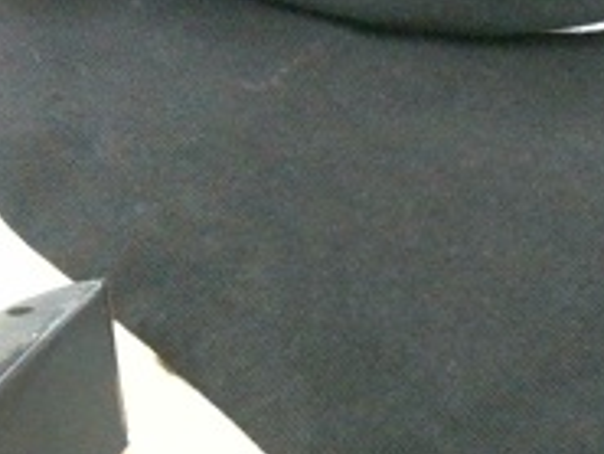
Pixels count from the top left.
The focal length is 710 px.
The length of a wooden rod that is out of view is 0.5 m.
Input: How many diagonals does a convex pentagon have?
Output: A convex pentagon has five diagonals.
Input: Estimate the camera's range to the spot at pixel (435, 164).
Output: Maybe 0.107 m.
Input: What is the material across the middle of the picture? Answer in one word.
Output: Cloth
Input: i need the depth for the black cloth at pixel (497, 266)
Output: About 0.096 m.
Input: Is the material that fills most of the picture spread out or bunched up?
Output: Spread out
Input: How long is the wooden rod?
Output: 0.5 m
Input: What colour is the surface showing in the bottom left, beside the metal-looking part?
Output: It is white or cream.
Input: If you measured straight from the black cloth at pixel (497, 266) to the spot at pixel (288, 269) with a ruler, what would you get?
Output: About 0.029 m.
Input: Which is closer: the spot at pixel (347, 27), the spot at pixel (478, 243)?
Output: Should be the spot at pixel (478, 243).
